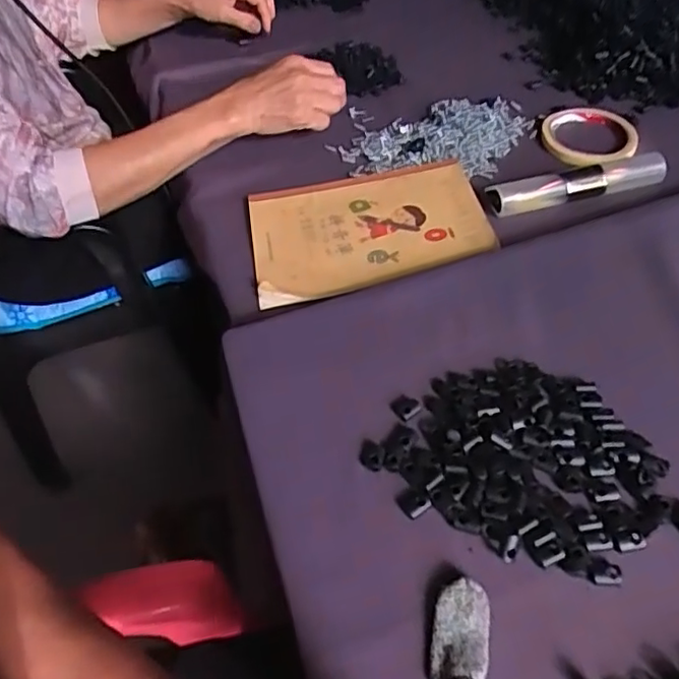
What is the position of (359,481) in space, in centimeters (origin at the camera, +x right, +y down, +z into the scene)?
(1.2, 8.7, 38.7)

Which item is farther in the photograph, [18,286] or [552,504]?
[18,286]

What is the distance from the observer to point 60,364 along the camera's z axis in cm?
112.0

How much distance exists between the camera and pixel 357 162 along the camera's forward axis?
643 millimetres

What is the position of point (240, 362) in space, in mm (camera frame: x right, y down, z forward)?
(-72, 16, 453)

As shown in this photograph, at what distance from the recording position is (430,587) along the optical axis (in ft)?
1.115

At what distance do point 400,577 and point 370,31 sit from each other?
0.804 m

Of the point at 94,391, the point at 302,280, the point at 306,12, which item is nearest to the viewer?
the point at 302,280

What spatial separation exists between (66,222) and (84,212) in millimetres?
21

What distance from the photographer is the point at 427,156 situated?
634 millimetres

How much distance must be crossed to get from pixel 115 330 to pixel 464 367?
22.92 inches

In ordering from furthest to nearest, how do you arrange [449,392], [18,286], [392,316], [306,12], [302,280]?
[306,12]
[18,286]
[302,280]
[392,316]
[449,392]

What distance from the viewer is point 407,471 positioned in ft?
1.254

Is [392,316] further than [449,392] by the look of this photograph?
Yes

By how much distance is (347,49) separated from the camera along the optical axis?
813mm

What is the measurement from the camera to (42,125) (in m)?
0.732

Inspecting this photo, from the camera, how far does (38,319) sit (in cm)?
83.4

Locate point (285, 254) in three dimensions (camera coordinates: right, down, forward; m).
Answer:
(-0.049, -0.076, 0.554)

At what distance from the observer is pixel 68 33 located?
93.5 centimetres

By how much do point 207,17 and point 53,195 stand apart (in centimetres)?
44.0

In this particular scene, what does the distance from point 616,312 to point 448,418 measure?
0.485 ft

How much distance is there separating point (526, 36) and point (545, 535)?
0.695m

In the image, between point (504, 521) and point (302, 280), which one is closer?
point (504, 521)
